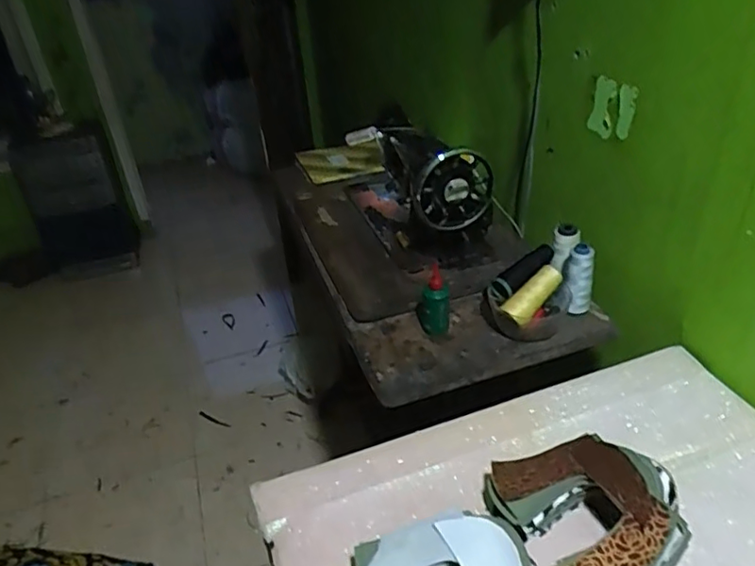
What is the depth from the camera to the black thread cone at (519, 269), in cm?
91.0
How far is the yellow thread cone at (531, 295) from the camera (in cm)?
88.5
